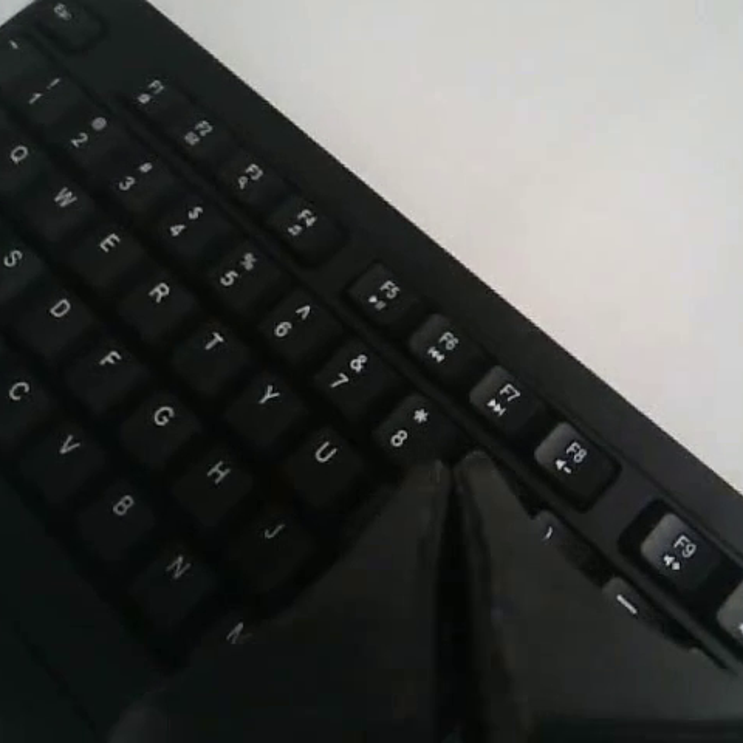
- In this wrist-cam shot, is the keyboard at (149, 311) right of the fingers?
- no
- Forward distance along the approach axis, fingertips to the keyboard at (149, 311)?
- Looks like 7.3 centimetres.
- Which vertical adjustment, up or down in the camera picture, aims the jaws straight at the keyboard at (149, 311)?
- Up.
